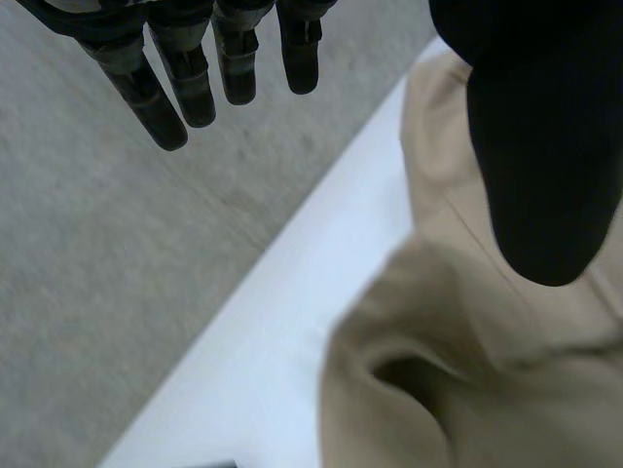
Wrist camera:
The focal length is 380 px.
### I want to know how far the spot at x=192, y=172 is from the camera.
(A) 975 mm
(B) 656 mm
B

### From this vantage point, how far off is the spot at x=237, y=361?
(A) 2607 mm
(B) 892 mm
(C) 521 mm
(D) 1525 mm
C

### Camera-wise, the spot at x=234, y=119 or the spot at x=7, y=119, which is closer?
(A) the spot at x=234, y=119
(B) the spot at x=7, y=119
B

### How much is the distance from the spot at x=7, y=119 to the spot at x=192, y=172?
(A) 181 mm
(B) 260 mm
B

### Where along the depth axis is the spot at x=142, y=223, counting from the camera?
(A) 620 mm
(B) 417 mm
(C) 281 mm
A

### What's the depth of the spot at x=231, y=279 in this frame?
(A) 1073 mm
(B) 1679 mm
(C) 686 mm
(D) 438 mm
C

